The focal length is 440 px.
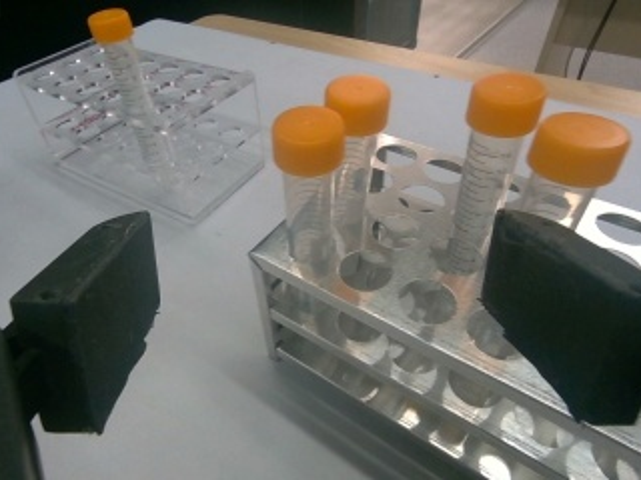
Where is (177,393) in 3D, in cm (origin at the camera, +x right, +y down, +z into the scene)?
(-6.7, 7.2, 20.0)

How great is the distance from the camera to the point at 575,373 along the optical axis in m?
0.077

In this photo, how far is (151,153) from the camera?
0.890 feet

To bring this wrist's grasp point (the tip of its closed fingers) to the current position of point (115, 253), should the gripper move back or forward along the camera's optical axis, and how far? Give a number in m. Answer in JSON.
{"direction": "back", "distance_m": 0.035}

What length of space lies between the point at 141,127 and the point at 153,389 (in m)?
0.147

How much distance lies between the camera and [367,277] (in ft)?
0.509

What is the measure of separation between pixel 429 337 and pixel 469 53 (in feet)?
7.858

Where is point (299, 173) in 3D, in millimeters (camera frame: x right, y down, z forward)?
(-6, -19, 123)

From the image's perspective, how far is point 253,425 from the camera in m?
0.189

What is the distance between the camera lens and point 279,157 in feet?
0.405

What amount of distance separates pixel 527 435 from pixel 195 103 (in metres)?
0.231

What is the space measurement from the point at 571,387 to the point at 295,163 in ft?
0.266

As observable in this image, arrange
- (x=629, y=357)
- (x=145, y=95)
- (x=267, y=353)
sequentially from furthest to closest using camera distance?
(x=145, y=95) → (x=267, y=353) → (x=629, y=357)

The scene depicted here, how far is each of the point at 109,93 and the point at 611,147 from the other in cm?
27.1

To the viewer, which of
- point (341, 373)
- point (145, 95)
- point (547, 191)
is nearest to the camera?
point (547, 191)

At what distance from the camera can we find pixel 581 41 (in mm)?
1335

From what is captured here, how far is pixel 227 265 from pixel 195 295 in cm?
2.7

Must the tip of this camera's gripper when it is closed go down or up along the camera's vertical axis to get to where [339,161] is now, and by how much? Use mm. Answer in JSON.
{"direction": "up", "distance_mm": 29}

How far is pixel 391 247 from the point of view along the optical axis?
164 millimetres

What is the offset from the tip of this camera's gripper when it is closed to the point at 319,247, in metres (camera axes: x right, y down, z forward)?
(-0.001, -0.004, 0.039)

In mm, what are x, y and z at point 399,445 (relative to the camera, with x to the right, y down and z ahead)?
(33, 86, 185)

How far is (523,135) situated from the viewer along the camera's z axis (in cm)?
13.4

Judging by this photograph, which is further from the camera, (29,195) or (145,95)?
(29,195)

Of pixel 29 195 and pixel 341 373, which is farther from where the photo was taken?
pixel 29 195

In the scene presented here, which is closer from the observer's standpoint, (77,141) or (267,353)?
(267,353)

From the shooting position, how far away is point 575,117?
0.118 m

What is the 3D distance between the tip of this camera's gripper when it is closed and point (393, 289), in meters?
0.046
